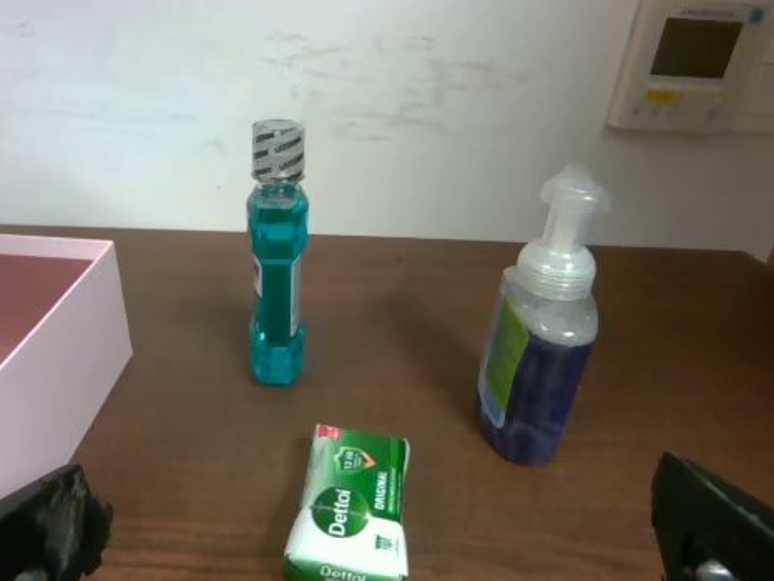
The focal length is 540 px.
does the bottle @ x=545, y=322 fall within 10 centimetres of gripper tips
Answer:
no
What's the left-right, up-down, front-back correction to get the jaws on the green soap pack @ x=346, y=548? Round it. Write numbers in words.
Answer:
left: zero centimetres, down: thirteen centimetres and forward: ten centimetres
